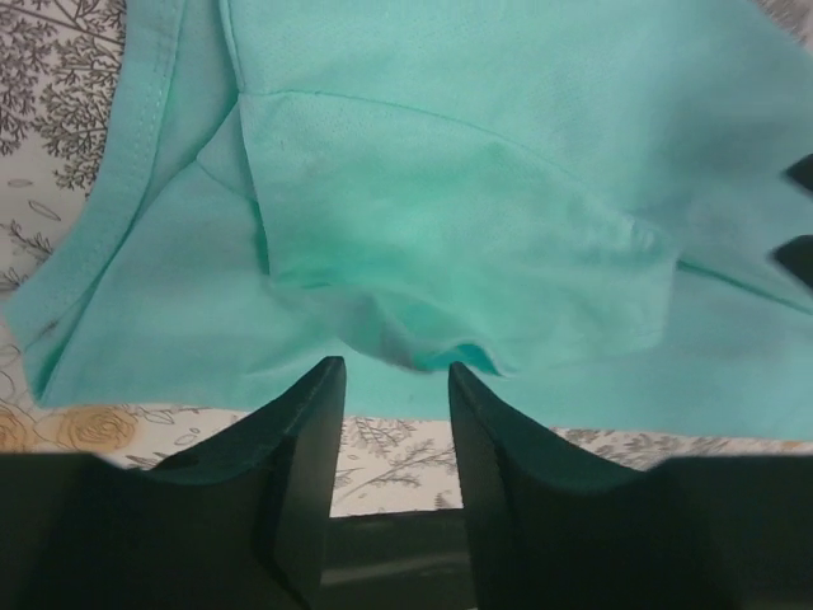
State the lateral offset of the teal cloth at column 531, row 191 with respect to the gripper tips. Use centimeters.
Right 5.3 centimeters
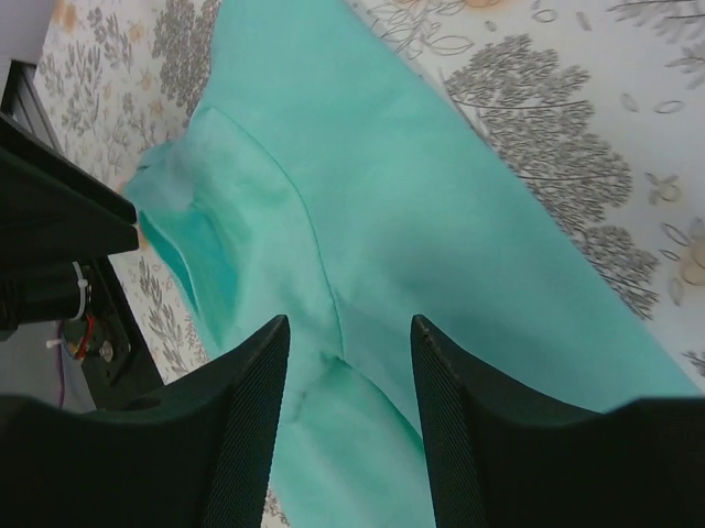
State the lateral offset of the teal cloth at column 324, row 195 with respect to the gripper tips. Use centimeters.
Left 1.3 centimeters
